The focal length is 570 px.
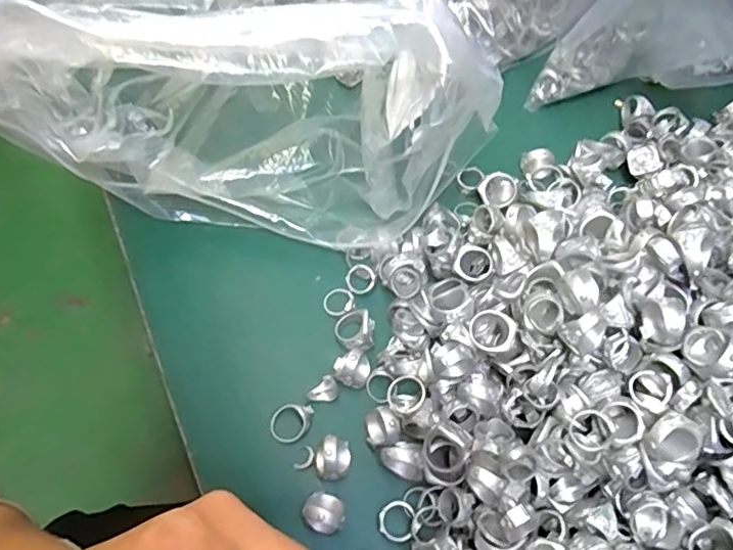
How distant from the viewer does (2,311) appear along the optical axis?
1.133m

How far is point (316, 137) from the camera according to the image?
15.20 inches

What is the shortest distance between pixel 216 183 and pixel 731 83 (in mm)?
447

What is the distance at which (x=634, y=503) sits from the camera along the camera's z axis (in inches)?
12.20

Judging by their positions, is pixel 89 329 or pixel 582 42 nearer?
pixel 582 42

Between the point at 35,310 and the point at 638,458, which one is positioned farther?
the point at 35,310

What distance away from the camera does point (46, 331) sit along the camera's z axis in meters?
1.123

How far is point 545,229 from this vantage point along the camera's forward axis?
0.359 metres

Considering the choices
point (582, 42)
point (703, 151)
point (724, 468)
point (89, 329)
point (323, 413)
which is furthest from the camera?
point (89, 329)

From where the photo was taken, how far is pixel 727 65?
1.634 ft

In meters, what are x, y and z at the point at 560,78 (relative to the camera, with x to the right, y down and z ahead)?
(0.160, -0.162, 0.470)

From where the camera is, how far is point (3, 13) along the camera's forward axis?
0.245 meters

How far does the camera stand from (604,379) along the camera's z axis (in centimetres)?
32.3

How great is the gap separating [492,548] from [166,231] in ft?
0.997

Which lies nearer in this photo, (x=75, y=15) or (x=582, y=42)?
(x=75, y=15)

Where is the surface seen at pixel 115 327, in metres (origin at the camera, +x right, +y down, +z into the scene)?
(-0.493, 0.103, 1.130)

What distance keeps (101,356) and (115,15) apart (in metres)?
0.974

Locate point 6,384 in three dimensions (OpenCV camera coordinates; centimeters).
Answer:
(-67.5, 20.6, 108.3)

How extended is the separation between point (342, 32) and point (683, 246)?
219mm

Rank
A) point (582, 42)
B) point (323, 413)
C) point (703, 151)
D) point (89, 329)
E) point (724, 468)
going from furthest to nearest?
1. point (89, 329)
2. point (582, 42)
3. point (703, 151)
4. point (323, 413)
5. point (724, 468)

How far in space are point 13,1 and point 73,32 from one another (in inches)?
0.92

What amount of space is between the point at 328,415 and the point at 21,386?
954 mm

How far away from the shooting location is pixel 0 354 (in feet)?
3.609
